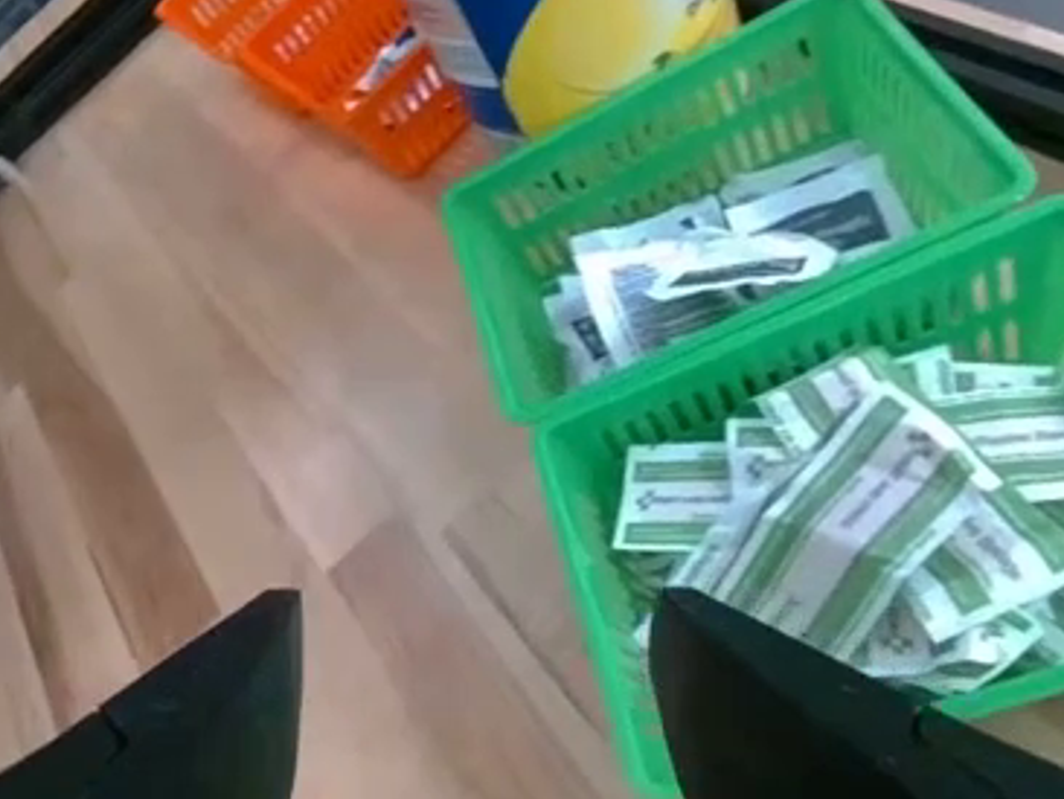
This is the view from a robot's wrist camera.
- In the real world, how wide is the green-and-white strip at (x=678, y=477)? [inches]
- 1.2 inches
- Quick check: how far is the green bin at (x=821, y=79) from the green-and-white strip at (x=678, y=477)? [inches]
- 6.4 inches
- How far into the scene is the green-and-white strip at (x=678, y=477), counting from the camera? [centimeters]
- 26.5 centimeters
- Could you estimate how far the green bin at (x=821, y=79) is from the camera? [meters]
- 0.323 meters
